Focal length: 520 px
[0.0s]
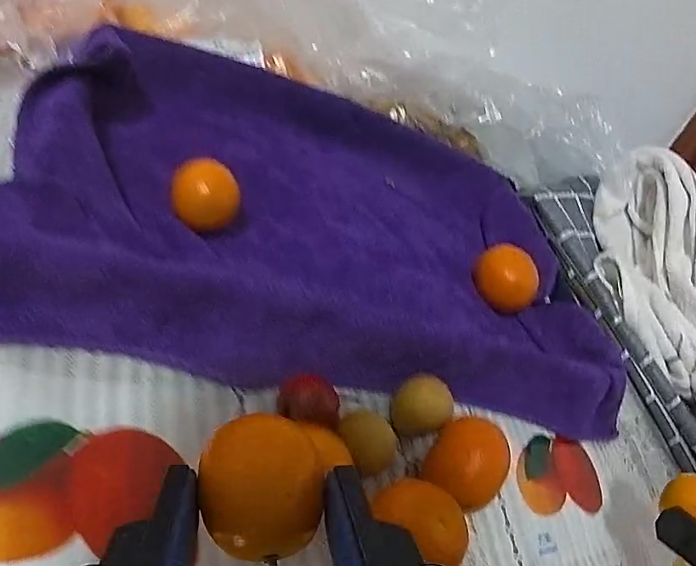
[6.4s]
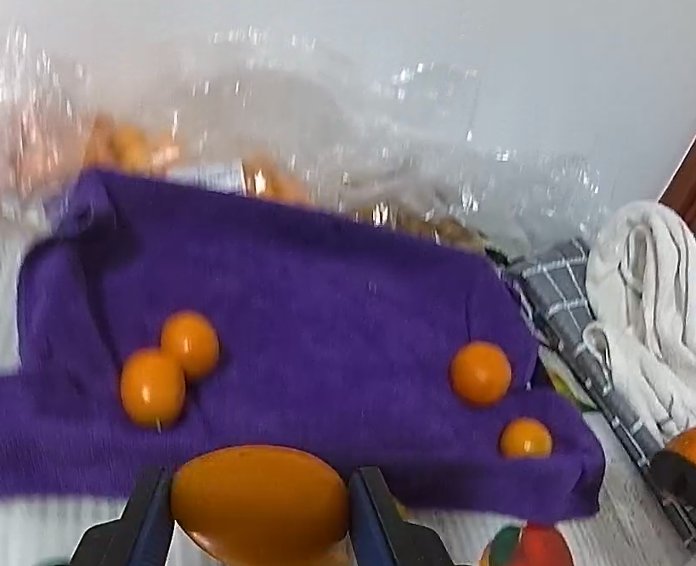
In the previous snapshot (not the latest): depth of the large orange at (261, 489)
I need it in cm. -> 10.6 centimeters
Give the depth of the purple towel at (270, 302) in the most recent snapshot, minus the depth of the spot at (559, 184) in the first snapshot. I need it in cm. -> -15.5 centimeters
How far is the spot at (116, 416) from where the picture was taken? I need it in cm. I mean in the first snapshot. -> 15.5 centimeters
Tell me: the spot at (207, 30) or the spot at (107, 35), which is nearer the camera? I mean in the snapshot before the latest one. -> The spot at (107, 35)
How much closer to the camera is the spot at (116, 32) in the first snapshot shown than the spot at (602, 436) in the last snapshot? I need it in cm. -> 12.8 centimeters
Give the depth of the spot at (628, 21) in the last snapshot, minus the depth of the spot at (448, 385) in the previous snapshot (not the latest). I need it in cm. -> 23.7 centimeters
